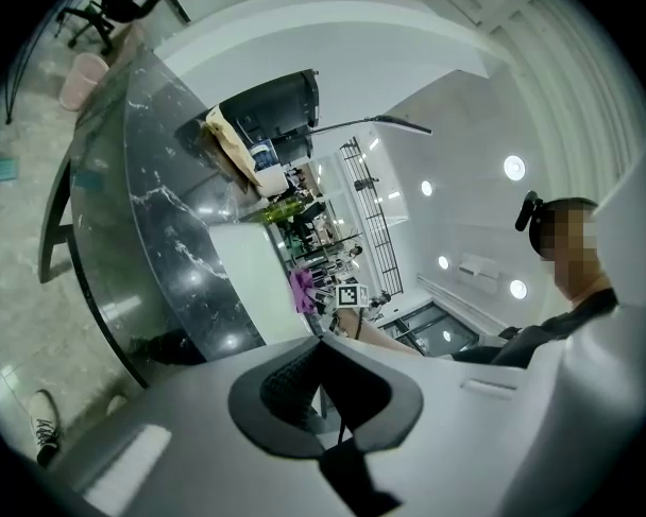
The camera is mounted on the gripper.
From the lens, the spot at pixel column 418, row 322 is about 17.3 feet away.
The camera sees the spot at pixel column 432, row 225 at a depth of 16.8 feet.
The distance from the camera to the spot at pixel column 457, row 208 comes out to 12.9 feet.
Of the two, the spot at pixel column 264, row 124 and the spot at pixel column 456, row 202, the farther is the spot at pixel column 456, row 202.
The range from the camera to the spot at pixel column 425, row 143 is 12.4 feet.
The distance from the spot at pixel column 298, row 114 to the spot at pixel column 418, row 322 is 21.8 feet.
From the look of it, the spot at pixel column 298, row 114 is 3.1 feet from the camera.
